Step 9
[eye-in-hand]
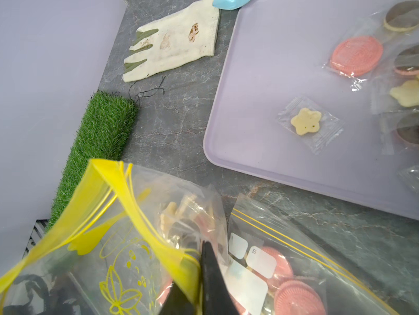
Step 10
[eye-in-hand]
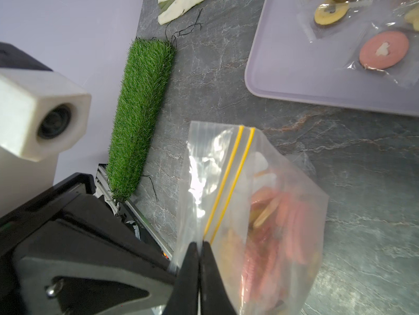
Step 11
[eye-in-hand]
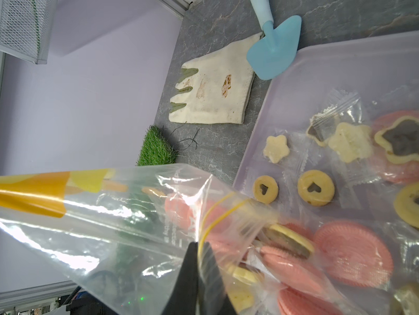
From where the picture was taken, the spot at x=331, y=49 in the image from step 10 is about 20 centimetres away.
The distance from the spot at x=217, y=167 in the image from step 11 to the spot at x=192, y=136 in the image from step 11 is 10 centimetres.
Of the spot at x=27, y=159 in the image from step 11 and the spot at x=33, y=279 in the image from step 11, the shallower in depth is the spot at x=27, y=159 in the image from step 11.
